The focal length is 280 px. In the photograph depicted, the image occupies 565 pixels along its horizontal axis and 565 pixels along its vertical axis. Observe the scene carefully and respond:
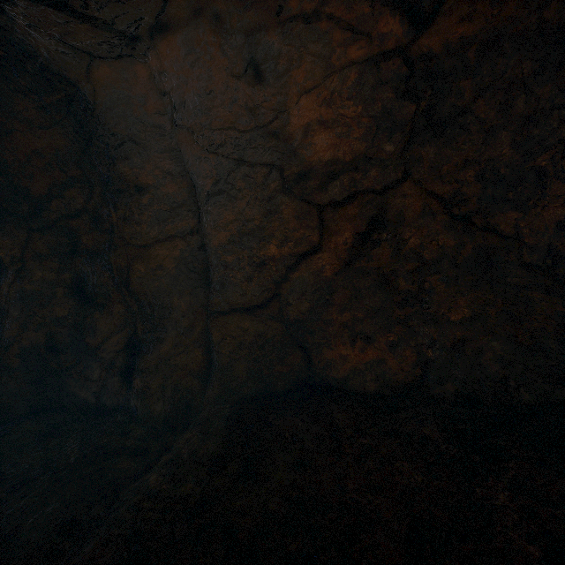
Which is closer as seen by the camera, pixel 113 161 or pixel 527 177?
pixel 527 177

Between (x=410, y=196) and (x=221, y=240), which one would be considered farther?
(x=221, y=240)

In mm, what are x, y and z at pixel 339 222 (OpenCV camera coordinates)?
(755, -790, 3744)

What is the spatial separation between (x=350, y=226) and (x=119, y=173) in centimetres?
352

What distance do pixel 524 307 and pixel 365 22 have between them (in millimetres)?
3609

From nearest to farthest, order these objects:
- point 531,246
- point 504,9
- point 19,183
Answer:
point 504,9
point 531,246
point 19,183

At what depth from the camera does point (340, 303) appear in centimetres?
381

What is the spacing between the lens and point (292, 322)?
12.7ft

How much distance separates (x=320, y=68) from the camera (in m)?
3.42

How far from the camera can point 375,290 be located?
12.2 ft

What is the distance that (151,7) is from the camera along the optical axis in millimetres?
2963

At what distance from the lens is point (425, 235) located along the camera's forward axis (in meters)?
3.43

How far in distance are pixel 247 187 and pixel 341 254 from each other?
1.59 metres

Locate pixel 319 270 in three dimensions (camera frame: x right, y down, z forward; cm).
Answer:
(50, -16, 383)

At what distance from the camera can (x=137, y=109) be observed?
389cm

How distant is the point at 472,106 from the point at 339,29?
1.78 metres

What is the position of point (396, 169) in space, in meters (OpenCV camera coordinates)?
(1.44, -1.43, 3.55)

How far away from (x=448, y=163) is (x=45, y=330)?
648cm

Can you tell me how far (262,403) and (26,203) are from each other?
5100 millimetres

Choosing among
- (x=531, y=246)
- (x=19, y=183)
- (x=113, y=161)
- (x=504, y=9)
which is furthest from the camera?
(x=19, y=183)

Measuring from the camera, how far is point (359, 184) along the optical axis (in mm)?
3768

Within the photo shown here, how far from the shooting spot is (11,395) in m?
4.24

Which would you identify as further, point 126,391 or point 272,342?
point 126,391
